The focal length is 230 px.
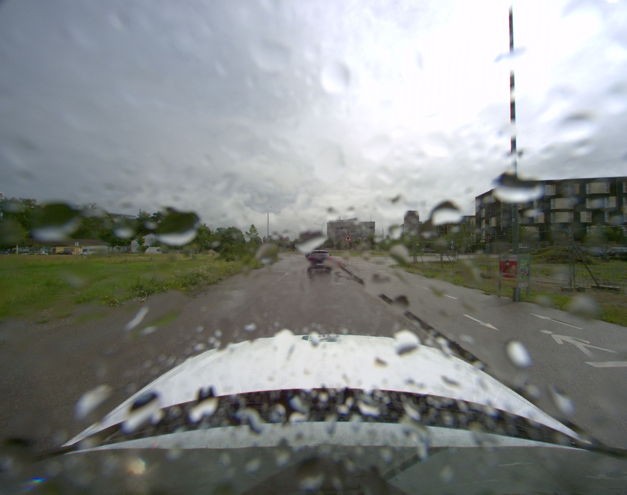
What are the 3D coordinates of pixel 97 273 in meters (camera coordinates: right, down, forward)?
(-12.15, 1.52, 12.95)

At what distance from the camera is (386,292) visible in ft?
25.7

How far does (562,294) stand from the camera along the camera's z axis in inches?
271

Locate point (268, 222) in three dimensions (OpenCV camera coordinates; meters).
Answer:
(-7.58, -3.59, 35.81)

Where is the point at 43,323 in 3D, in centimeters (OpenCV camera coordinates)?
(-586, 163, 501)

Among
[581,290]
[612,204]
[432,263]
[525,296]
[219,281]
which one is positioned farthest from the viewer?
[612,204]

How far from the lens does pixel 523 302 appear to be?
6002 millimetres

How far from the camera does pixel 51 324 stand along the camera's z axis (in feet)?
16.7

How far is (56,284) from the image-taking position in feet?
28.7

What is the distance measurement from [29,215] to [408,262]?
116419mm

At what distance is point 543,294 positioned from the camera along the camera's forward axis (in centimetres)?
678

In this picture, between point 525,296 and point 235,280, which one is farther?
point 235,280

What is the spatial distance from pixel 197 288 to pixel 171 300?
8.95 ft

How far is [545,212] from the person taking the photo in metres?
51.2

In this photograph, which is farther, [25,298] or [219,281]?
[219,281]

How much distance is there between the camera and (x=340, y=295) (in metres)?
7.73

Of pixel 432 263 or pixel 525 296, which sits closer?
pixel 525 296

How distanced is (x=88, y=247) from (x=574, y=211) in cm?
12360

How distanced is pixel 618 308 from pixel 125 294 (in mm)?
12667

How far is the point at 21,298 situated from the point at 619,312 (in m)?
14.7

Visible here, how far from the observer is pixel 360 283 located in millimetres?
11306

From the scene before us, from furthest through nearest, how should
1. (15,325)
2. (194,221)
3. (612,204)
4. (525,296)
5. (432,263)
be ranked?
1. (612,204)
2. (194,221)
3. (432,263)
4. (525,296)
5. (15,325)

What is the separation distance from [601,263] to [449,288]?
77.3 ft
